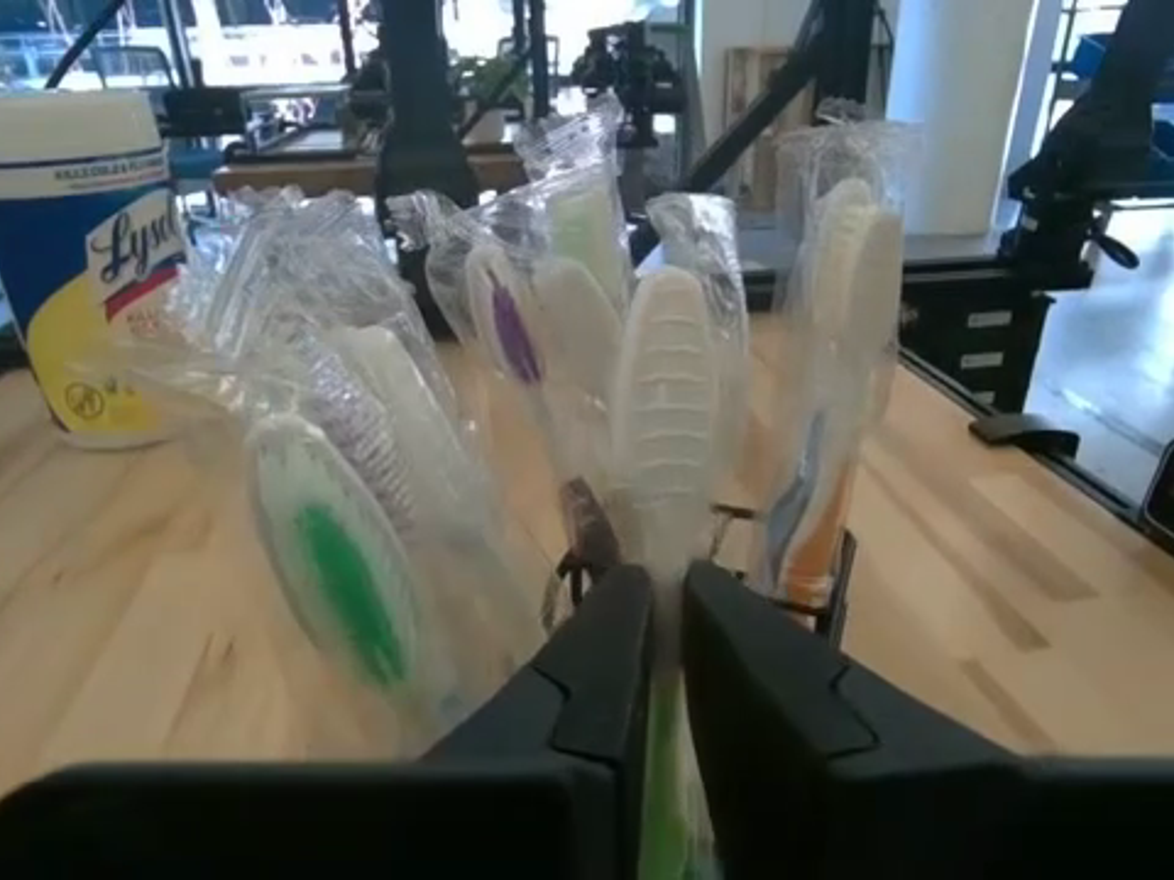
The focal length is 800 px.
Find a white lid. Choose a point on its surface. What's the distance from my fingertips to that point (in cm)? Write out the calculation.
Where the fingertips would meet: at (670, 585), depth ≈ 11.0 cm
White lid: at (23, 125), depth ≈ 43.4 cm
Forward = object depth - fingertip depth = 43.4 - 11.0 = 32.4 cm
Right of the fingertips ≈ -32.8 cm
Down from the fingertips ≈ -19.8 cm
Total distance = sqrt(forward^2 + right^2 + down^2) = sqrt(32.4^2 + (-32.8)^2 + (-19.8)^2) = 50.2 cm
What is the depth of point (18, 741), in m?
0.294
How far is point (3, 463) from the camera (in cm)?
50.4
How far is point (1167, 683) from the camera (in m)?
0.304
